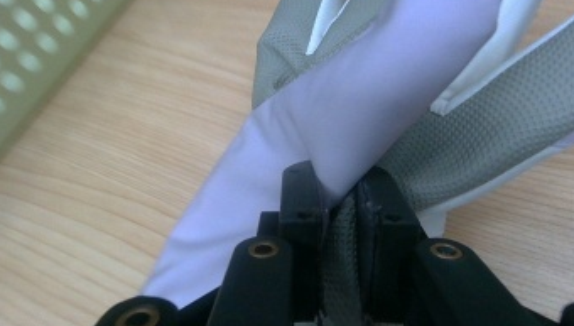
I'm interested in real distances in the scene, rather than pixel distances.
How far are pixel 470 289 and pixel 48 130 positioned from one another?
0.740ft

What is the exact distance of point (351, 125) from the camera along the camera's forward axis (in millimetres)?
79

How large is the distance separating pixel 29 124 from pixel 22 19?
0.184ft

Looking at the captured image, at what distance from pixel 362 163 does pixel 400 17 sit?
0.032 metres

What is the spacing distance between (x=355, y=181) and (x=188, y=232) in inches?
2.09

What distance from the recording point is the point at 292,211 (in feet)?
0.245

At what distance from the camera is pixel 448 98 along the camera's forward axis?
95 millimetres

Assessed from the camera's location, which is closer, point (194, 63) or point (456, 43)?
point (456, 43)

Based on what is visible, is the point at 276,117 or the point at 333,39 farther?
the point at 333,39

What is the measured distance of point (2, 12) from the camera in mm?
191

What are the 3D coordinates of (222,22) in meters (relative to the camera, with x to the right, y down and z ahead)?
(-0.039, -0.085, 0.227)

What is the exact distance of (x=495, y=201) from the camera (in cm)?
13.9

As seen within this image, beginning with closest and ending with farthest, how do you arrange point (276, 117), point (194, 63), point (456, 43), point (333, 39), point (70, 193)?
point (456, 43)
point (276, 117)
point (333, 39)
point (70, 193)
point (194, 63)

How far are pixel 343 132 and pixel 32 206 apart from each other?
0.173 meters

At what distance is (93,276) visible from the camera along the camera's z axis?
6.17 inches

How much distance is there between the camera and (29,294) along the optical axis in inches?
6.22

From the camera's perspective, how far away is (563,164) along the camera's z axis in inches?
5.52

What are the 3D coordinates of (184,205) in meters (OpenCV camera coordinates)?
(-0.046, 0.019, 0.166)

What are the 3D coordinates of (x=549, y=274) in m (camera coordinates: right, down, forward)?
(0.091, 0.038, 0.122)

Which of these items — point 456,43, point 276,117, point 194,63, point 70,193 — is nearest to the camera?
point 456,43

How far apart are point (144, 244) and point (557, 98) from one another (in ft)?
0.507

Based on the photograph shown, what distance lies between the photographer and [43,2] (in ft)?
0.679
